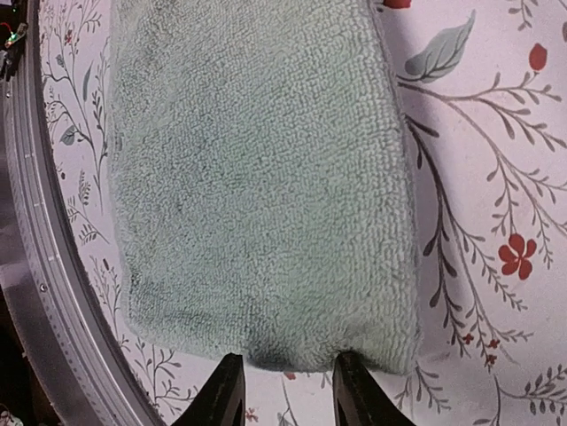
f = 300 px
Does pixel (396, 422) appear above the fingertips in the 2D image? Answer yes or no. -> no
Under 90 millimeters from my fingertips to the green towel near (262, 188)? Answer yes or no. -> yes
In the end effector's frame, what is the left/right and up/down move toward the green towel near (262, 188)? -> left 8 millimeters, up 52 millimeters
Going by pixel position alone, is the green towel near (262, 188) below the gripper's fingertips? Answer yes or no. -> no
